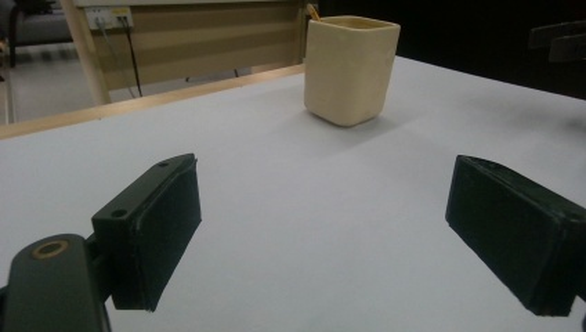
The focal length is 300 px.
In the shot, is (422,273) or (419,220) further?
(419,220)

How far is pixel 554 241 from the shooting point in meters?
0.06

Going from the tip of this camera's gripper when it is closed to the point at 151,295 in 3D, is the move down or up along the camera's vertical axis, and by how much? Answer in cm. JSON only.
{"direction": "down", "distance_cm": 2.6}

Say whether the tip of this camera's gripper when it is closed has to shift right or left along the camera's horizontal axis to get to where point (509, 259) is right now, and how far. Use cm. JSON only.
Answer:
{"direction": "right", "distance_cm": 4.4}

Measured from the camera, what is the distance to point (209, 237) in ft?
0.69

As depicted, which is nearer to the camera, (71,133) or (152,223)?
(152,223)

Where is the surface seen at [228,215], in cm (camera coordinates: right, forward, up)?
(-4.8, 22.9, -3.8)

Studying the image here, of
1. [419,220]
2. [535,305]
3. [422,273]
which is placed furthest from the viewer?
[419,220]

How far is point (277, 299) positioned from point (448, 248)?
12.5cm

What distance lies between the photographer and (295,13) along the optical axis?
176.7 cm

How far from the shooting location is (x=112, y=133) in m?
0.33

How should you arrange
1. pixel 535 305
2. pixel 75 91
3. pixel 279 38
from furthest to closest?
pixel 75 91 > pixel 279 38 > pixel 535 305

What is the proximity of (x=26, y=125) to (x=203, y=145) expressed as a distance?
9.74 inches

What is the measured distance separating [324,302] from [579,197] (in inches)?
9.96

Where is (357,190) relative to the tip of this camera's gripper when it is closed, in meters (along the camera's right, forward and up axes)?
(0.046, 0.147, -0.015)

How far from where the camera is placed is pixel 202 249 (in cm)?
20.1

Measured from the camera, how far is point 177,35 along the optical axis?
4.798ft

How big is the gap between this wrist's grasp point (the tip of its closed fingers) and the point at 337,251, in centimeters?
10.7

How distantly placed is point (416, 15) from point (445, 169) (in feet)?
3.07

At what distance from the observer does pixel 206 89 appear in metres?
0.50

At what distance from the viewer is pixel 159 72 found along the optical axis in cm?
149.7

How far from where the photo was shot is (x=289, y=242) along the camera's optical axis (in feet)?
0.68

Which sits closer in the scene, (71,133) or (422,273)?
(422,273)

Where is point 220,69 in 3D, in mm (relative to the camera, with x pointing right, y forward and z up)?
(-400, 1681, 536)

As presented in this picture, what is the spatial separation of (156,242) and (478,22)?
1048mm

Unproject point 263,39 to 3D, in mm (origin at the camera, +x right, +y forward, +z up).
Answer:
(-165, 1736, 731)

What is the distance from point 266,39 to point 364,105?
1.57 meters
